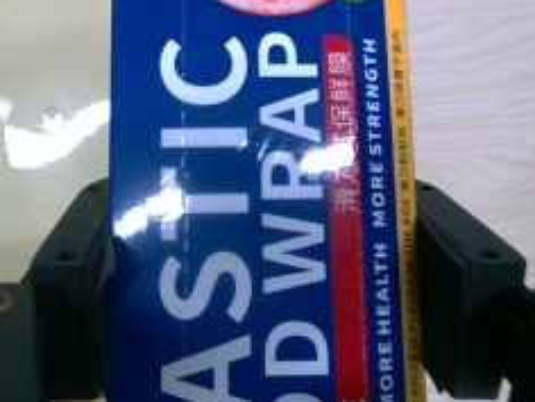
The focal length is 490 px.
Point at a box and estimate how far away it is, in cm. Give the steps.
Pixel: (266, 357)
Edge pixels: (112, 179), (413, 179)
Span in pixels = 413 - 112 = 301 px
True span ~ 5.3 cm
Distance = focal length * true span / span in pixels = 490 * 5.3 / 301 = 8.6 cm
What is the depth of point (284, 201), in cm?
8.6
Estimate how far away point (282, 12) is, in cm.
9.0
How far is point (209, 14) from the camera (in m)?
0.090
